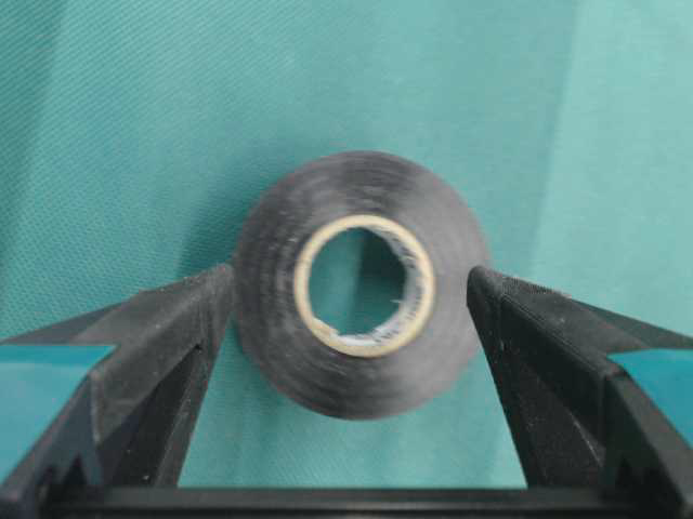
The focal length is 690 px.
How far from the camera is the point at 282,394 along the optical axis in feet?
0.642

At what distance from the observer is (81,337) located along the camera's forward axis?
11.2 cm

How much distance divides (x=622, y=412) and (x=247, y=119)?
13.4cm

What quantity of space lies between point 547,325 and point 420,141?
98 mm

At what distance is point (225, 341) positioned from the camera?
19.3 centimetres

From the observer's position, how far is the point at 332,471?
0.199 meters

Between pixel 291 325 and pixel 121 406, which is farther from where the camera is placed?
pixel 291 325

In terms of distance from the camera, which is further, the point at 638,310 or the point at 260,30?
the point at 638,310

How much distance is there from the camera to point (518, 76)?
0.207m

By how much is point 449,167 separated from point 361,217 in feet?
0.124

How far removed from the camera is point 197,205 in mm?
190

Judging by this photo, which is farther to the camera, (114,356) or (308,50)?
(308,50)

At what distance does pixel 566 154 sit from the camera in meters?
0.210

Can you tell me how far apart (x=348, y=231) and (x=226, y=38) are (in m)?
0.064

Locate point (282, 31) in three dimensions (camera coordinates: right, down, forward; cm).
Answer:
(-1.5, -6.3, 19.4)

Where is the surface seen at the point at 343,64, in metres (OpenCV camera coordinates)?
(0.002, -0.055, 0.197)

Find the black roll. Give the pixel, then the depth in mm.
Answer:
[272, 325], 179 mm

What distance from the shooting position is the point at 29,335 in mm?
112
